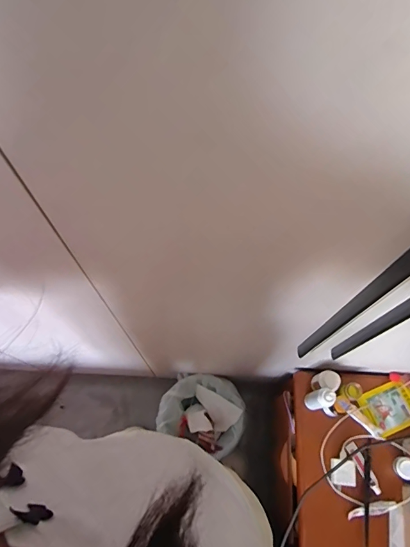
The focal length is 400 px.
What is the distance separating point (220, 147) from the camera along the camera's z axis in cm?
39.1

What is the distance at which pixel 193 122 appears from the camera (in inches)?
14.51

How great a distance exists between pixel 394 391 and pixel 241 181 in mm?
893

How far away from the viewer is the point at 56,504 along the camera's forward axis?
266 millimetres

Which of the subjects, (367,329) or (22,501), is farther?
(367,329)

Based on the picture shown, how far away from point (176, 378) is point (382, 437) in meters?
0.63

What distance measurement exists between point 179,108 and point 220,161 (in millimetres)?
67

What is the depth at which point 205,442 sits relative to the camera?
4.051 feet

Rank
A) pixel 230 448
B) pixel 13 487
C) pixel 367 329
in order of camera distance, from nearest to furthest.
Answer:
pixel 13 487, pixel 367 329, pixel 230 448

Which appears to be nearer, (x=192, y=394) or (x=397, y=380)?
(x=397, y=380)

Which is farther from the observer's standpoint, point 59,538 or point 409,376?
point 409,376

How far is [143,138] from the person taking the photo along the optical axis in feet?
1.22

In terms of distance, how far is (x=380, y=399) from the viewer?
1055 millimetres

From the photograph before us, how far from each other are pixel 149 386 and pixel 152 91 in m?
1.36

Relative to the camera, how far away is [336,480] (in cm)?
98.7

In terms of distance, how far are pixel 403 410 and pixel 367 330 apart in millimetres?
498

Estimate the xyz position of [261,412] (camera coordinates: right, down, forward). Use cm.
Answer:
(24.6, 60.4, 175.3)

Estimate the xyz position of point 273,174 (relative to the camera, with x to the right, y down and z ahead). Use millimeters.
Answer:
(68, -99, 403)

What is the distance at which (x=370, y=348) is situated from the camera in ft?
3.11

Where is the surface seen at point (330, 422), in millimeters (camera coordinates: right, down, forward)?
(317, 375, 1019)

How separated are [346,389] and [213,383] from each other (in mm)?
432

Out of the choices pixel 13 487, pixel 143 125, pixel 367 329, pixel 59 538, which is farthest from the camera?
pixel 367 329

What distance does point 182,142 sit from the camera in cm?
38.1
